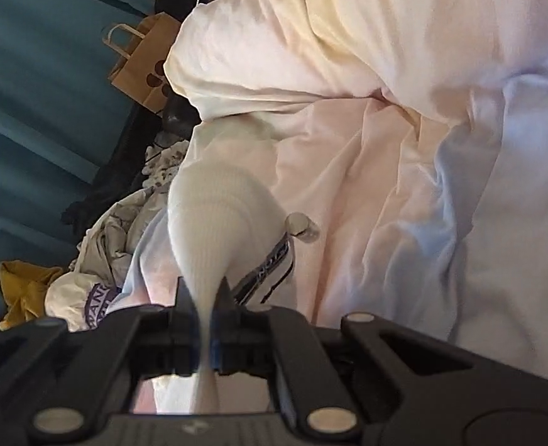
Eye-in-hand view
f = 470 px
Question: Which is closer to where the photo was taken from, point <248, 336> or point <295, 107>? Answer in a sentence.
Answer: Point <248, 336> and point <295, 107> differ in depth, and the closer of them is point <248, 336>.

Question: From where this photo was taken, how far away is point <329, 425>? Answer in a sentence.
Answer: The photo places point <329, 425> at a depth of 6.1 cm.

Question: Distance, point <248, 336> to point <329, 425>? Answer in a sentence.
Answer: Point <248, 336> and point <329, 425> are 4.2 cm apart.

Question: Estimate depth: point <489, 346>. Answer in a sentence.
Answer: As far as I can tell, point <489, 346> is 17.8 cm from the camera.

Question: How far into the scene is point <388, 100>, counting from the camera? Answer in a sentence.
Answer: Point <388, 100> appears at a camera distance of 33.6 cm.

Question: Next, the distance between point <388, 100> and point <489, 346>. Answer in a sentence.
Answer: A straight line from point <388, 100> to point <489, 346> would be 21.2 cm long.

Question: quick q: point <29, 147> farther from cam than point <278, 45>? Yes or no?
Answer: Yes

